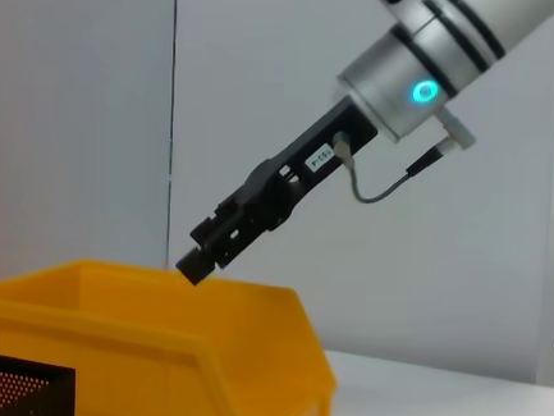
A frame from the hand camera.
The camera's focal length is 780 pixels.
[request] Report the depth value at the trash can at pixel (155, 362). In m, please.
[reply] 0.432
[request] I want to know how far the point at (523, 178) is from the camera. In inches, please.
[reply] 30.6
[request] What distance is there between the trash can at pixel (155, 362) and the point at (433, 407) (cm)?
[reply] 32.8
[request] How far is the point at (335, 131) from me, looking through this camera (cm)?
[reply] 49.8
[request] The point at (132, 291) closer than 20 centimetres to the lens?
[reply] No
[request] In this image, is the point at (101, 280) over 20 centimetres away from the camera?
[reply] Yes
